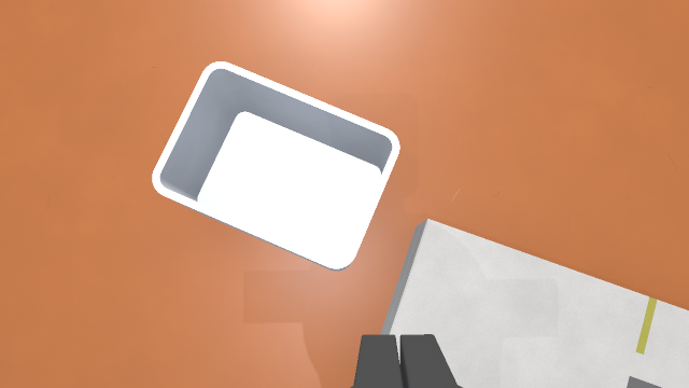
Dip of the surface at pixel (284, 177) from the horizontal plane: 0°
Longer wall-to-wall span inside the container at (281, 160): 4.0 in
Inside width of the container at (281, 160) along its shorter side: 2.7 in
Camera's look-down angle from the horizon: 81°
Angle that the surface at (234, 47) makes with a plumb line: 90°
